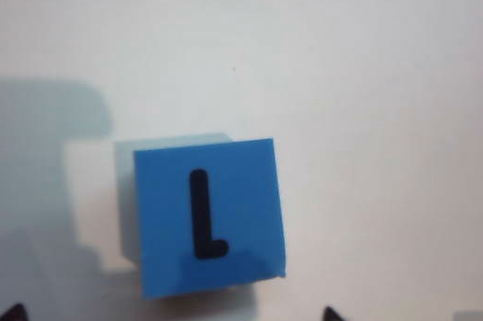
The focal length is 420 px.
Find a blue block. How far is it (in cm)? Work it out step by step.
Location: (188, 258)
Edge pixels: (202, 145), (216, 288)
Span in pixels = sqrt((216 - 202)^2 + (288 - 145)^2) = 144 px
Physical span: about 5.0 cm
Depth = focal length * physical span / span in pixels = 420 * 5.0 / 144 = 14.6 cm
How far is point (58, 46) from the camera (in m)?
0.203
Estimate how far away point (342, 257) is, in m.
0.202
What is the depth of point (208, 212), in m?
0.148
